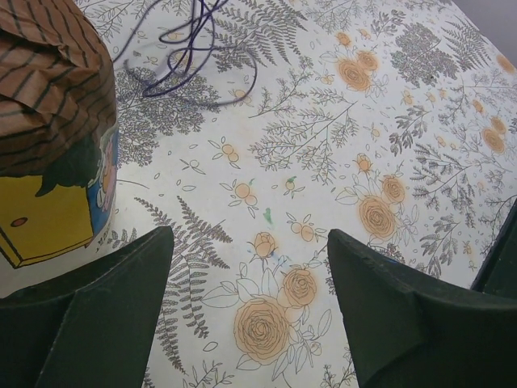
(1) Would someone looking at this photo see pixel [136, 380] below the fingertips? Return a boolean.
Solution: True.
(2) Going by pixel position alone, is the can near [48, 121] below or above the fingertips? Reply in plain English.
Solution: In the photo, the can near [48, 121] is above the fingertips.
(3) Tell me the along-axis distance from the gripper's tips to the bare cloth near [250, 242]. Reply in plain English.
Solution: 0.039 m in the pointing direction.
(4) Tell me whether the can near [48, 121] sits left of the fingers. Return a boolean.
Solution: true
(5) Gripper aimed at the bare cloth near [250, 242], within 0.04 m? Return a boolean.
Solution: false
